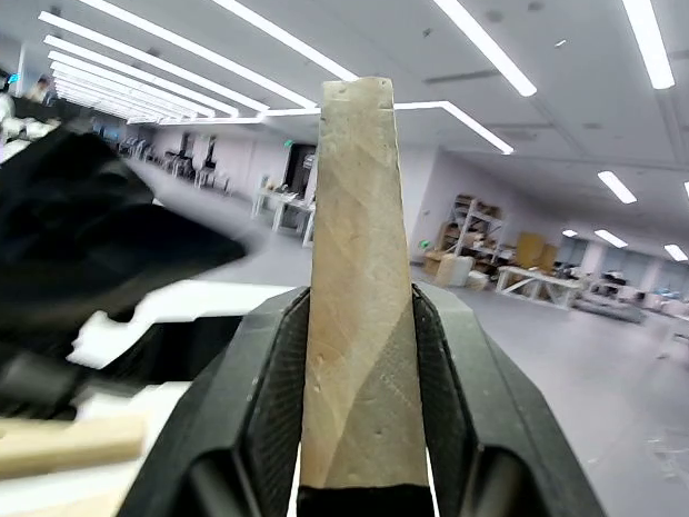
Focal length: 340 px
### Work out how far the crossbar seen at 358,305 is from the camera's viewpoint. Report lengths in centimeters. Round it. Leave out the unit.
9

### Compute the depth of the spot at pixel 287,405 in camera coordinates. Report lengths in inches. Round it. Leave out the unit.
3

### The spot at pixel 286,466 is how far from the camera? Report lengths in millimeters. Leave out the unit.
67

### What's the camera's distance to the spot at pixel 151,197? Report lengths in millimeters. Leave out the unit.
143

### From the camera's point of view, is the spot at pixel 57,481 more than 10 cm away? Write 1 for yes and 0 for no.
1

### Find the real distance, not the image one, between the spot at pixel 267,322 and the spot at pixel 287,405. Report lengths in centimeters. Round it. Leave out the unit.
2

